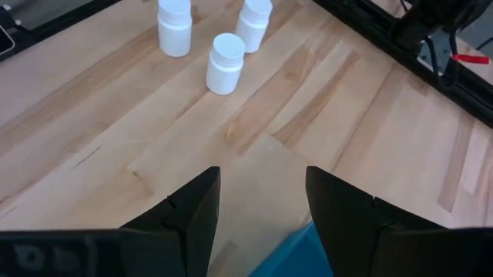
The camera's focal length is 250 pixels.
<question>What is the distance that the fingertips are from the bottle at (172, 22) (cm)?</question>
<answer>25.2 cm.</answer>
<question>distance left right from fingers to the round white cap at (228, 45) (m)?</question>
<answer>Left: 0.028 m.</answer>
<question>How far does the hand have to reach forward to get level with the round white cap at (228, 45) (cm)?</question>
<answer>19.6 cm.</answer>
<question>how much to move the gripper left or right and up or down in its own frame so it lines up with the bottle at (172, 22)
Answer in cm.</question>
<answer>Left: 9.4 cm, up: 7.9 cm.</answer>
